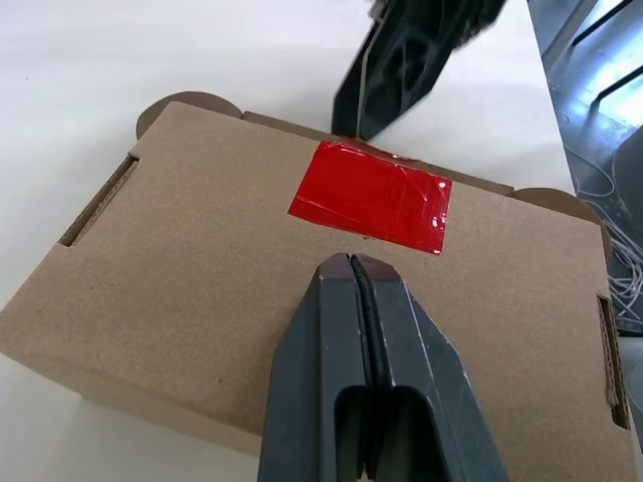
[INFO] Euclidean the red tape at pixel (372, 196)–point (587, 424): 8 centimetres.
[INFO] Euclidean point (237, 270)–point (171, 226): 2 centimetres.
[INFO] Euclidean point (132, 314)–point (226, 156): 6 centimetres.
